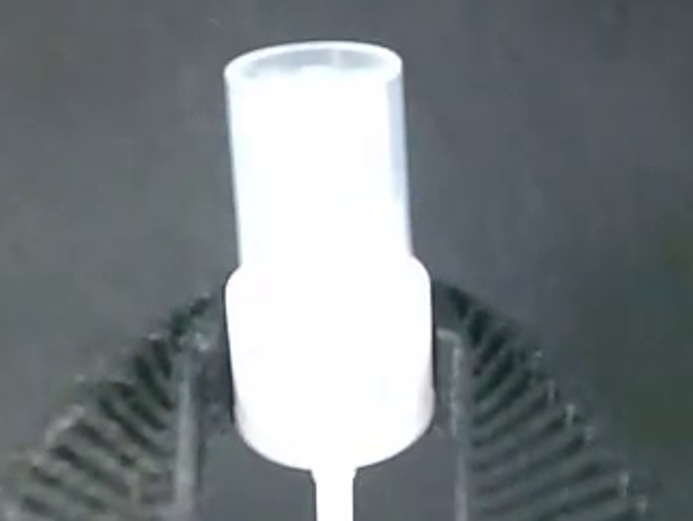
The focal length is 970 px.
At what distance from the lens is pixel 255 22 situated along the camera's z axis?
0.208 metres

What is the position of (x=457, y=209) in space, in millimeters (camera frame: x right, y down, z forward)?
(25, -12, 224)

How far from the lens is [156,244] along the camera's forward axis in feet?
0.739

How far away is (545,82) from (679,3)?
0.033 m

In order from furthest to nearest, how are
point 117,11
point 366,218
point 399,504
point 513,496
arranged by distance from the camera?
point 399,504 → point 117,11 → point 366,218 → point 513,496

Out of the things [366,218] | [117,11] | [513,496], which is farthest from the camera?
[117,11]

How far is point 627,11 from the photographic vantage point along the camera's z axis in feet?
0.686

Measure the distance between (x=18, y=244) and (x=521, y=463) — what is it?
0.155 m

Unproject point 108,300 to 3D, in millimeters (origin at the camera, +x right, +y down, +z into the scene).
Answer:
(-55, 9, 230)

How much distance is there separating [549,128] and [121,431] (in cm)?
14.1

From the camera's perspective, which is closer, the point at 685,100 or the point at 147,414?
the point at 147,414

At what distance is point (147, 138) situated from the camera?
0.216 m

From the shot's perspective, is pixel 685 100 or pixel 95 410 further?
pixel 685 100

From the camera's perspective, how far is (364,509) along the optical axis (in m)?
0.252

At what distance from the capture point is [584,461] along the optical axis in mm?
101

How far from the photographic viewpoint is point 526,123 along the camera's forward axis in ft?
0.711

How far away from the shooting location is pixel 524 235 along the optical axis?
0.226m

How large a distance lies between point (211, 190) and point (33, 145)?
0.040 m

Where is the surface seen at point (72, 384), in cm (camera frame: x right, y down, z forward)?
(-6.5, 2.9, 23.7)

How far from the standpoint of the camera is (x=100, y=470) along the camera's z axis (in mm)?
99

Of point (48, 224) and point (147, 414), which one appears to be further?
point (48, 224)

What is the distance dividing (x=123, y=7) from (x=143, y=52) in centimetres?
1.0

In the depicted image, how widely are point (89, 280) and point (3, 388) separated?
3.5cm
